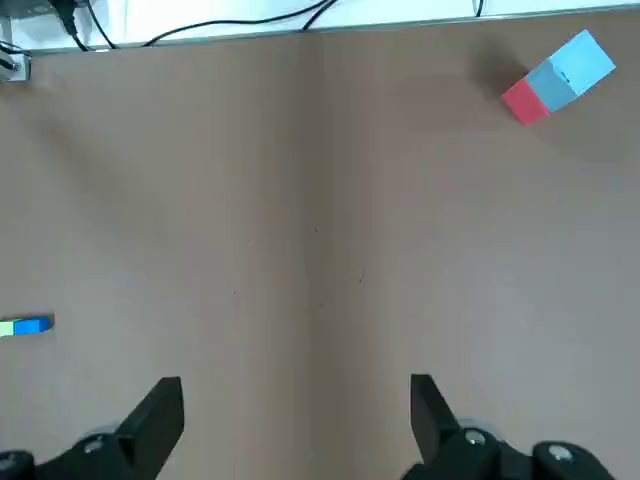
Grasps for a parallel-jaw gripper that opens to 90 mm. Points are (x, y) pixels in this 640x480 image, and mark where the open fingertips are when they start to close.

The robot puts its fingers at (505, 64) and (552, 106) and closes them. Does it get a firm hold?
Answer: No

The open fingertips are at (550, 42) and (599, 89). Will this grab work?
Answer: Yes

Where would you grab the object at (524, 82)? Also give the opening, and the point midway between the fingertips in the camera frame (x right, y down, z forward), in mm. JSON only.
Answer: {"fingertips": [[551, 44], [589, 95]], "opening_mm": 80, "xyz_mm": [314, -217, 484]}

